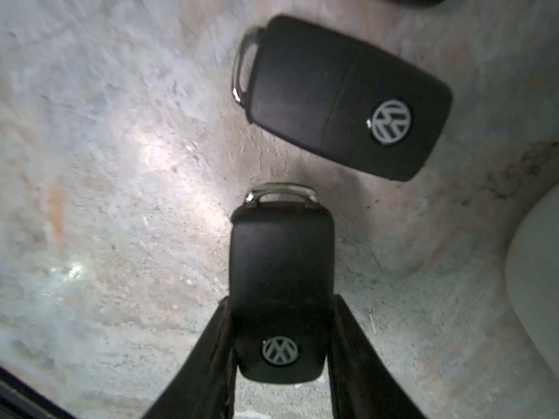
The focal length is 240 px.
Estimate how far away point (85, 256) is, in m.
0.102
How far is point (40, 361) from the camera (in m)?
0.114
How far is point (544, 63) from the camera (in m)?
0.086
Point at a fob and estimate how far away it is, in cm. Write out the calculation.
Position in the image: (332, 93)
Endpoints: (236, 56), (438, 137)
Size in the image = √((438 - 236)² + (137 - 56)²) = 218 px
Real size ≈ 7.1 cm
Distance from the camera = focal length × real size / size in the image = 240 × 7.1 / 218 = 7.8 cm
